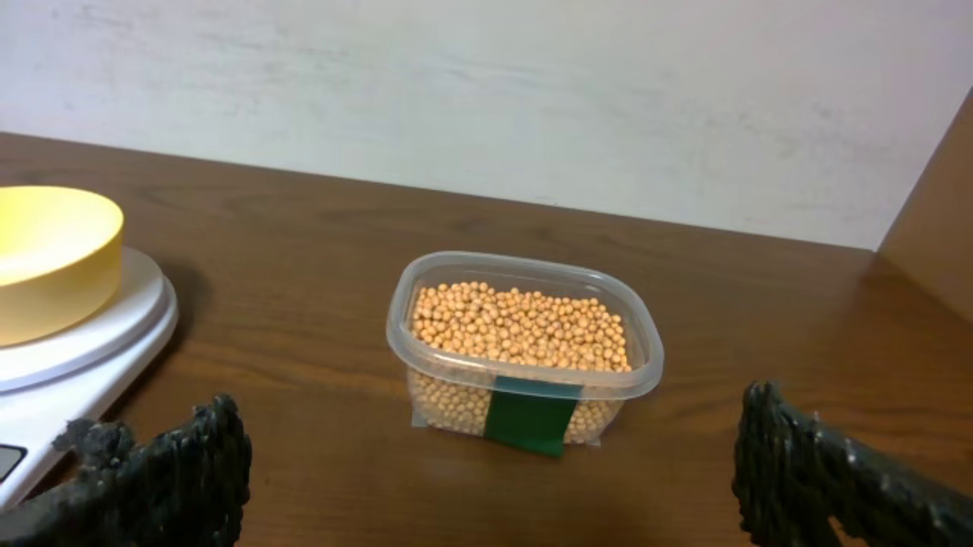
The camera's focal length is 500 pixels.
Input: Which direction, left or right, aligns the end effector with the white scale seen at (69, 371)? Format: JSON
Output: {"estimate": "left"}
Input: how far do the fingers have to go forward to get to the green label
[centimetres] Format: JSON
Output: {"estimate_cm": 14.7}
Input: Given the gripper's current pointing direction, how far ahead of the fingertips is the pale yellow-green bowl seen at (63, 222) (centimetres)? Format: JSON
Output: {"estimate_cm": 22.4}
Input: Please tell me the depth of the white scale as seen from the camera. [centimetres] Format: JSON
Output: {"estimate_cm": 26.5}
